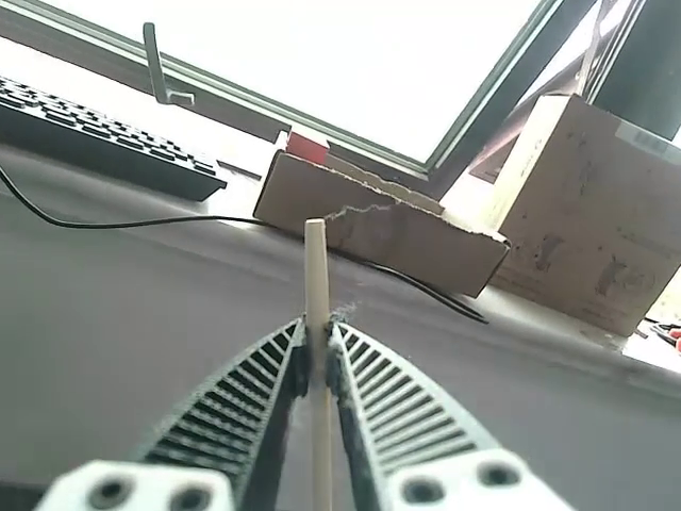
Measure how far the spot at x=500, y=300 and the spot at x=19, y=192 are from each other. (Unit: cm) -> Somewhere around 36 centimetres.
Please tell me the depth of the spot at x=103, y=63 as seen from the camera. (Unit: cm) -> Close to 62 centimetres.
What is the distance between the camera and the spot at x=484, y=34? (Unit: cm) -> It's about 66 centimetres away.
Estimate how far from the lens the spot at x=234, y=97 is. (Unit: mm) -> 665 millimetres from the camera.
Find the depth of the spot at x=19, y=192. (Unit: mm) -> The spot at x=19, y=192 sits about 255 millimetres away.
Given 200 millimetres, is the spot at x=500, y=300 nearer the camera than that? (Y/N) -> N
